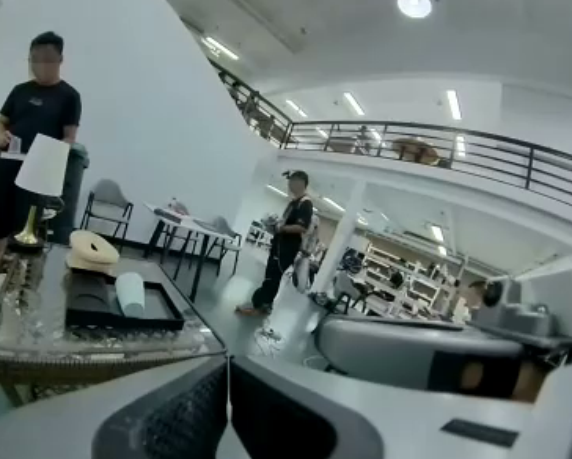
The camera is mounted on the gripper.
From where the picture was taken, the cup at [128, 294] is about 49.3 centimeters away.
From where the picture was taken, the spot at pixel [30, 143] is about 78.8 centimeters away.
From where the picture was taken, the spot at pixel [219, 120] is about 316.7 centimeters away.
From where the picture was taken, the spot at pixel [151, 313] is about 56.1 centimeters away.
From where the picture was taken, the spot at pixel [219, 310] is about 228.9 centimeters away.
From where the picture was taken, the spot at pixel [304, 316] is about 320.7 centimeters away.
